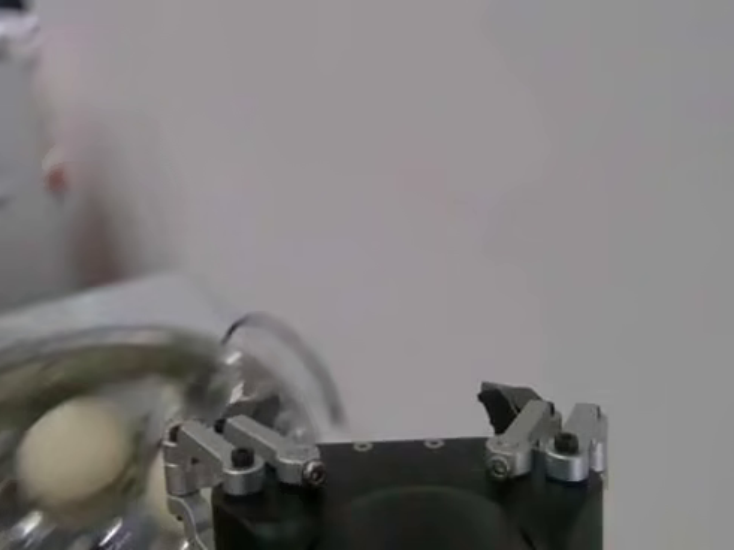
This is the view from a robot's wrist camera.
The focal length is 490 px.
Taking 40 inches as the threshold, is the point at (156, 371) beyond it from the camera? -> Nope.
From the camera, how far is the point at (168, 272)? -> 34.2 inches.
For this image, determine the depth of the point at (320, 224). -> 21.4 inches.
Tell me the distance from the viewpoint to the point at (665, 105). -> 10.8 inches.
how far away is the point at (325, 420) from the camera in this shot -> 25.1 inches.
